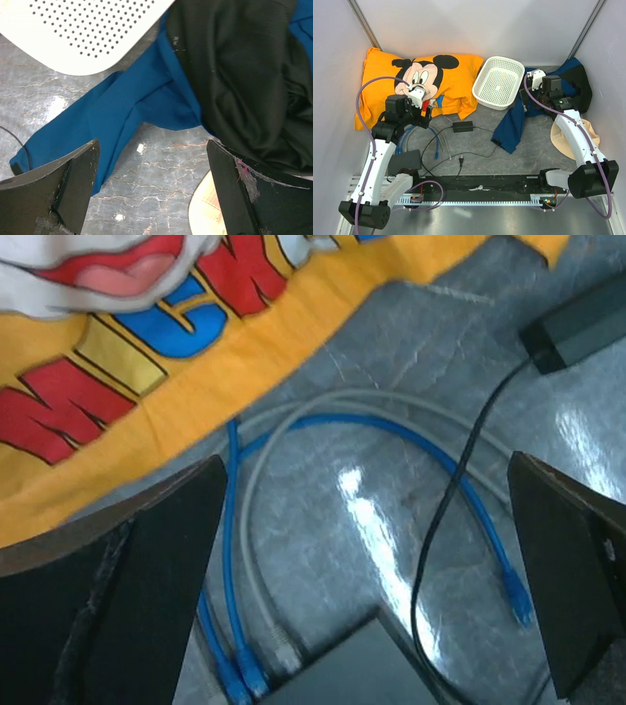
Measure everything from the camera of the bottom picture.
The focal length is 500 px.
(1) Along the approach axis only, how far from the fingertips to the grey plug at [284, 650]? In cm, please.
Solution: Looks like 0.6 cm.
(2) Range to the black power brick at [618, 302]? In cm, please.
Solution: 30.5 cm or so.
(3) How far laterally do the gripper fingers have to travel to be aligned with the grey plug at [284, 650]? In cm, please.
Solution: Around 5.9 cm to the left.
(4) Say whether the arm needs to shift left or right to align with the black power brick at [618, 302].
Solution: Pretty sure it's right.
